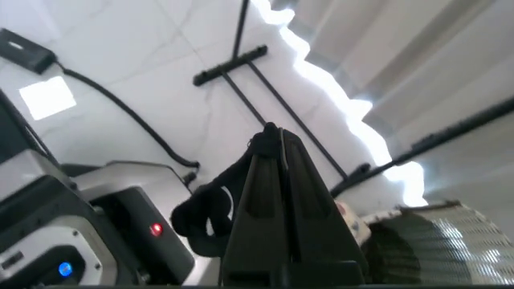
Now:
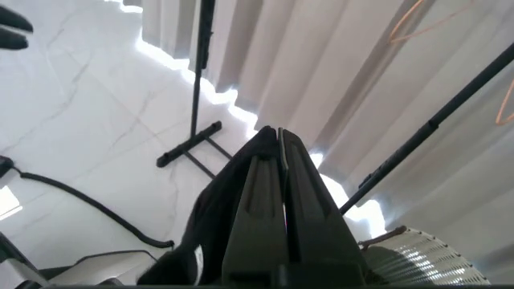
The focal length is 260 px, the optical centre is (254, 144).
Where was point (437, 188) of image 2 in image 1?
[505, 166]
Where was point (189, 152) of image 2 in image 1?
[229, 74]
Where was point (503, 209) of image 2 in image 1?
out of view
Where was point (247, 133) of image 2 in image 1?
[295, 63]
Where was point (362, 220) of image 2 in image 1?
[399, 181]
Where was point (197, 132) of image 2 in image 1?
[239, 54]
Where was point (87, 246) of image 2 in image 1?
[120, 150]
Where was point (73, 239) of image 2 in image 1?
[107, 142]
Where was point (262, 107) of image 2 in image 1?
[317, 35]
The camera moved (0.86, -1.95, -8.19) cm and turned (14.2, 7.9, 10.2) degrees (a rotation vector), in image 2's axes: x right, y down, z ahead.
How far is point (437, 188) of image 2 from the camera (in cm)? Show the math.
Match in image 1: (505, 166)
Lens distortion: too large to triangulate
Depth by eye ≈ 101.3 cm
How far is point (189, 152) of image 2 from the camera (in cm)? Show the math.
Match in image 1: (229, 74)
Lens distortion: small
With the camera's turn undone = (229, 74) rotated by (-14.2, -7.9, -10.2) degrees = (187, 148)
Shift in y = 148 - 152 = -4 px, too small to triangulate
Depth by eye ≈ 125.8 cm
